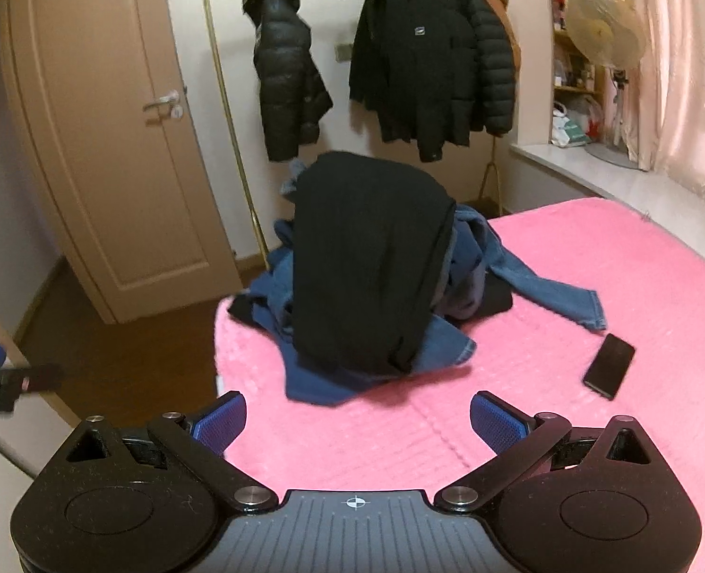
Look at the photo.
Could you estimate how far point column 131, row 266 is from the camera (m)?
1.532 m
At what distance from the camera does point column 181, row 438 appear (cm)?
7.5 cm
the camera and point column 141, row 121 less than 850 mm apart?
no
